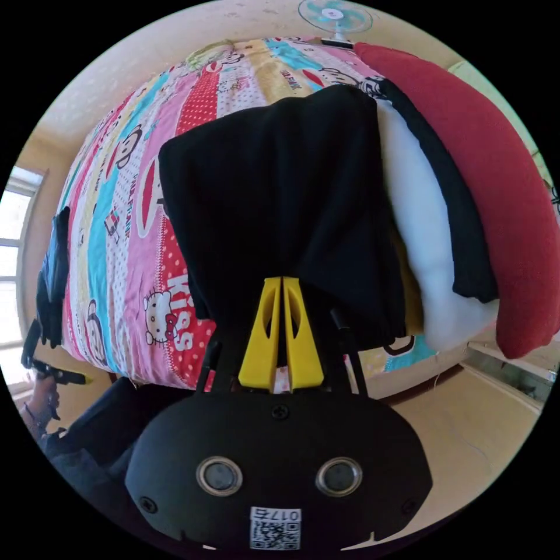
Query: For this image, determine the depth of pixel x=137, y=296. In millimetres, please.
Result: Looks like 247 millimetres.
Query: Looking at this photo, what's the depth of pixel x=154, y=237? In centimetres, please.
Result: Pixel x=154, y=237 sits about 24.4 centimetres away.
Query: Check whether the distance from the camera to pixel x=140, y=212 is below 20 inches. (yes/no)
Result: Yes.
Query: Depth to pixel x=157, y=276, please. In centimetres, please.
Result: I'd estimate 24.0 centimetres.
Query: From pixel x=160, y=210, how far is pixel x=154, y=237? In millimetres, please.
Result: About 55 millimetres.
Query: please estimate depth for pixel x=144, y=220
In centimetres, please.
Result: 25.0 centimetres from the camera.
